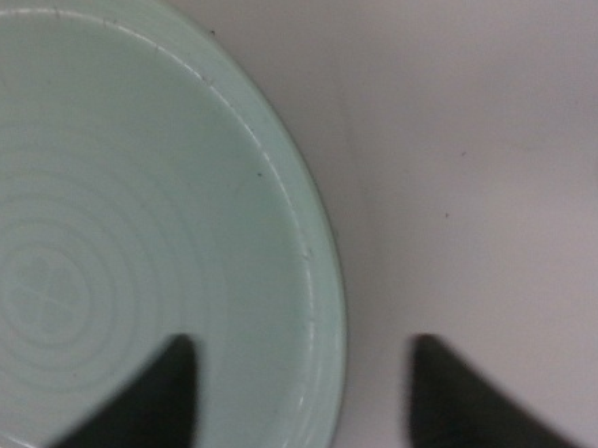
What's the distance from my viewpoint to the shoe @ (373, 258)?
can't see any shoe
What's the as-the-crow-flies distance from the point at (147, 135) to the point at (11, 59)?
0.046 m
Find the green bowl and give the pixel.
(36, 250)
